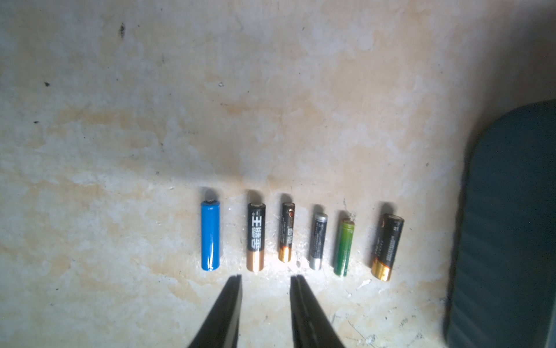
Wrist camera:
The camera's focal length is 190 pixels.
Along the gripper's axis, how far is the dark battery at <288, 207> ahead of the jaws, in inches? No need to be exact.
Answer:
2 in
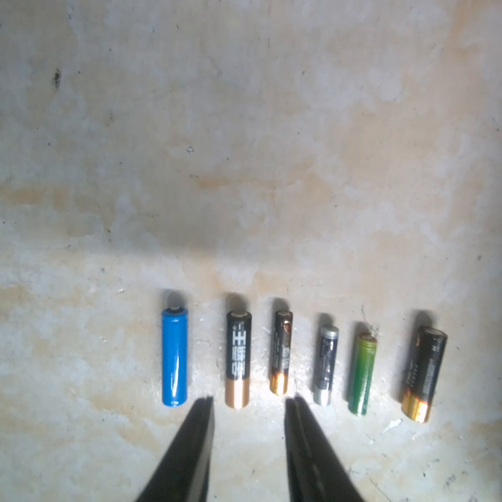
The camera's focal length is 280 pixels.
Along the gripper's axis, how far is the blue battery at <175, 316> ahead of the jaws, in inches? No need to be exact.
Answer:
2 in
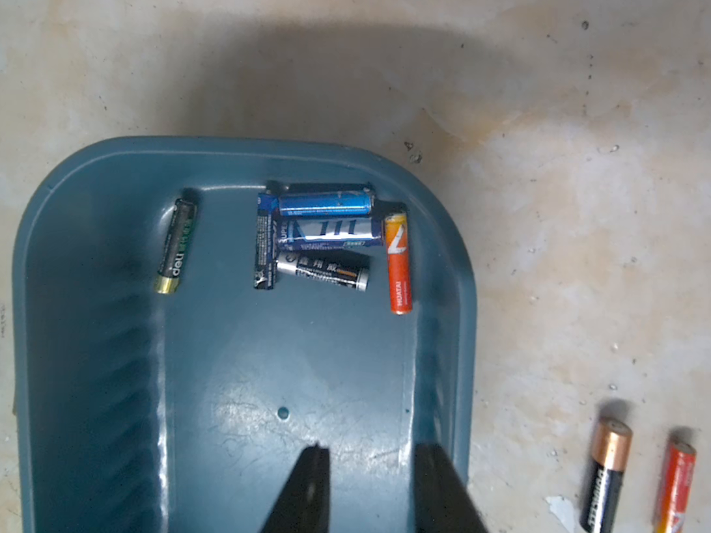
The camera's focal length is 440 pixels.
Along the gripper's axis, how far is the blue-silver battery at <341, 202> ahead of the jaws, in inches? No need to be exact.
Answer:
5 in
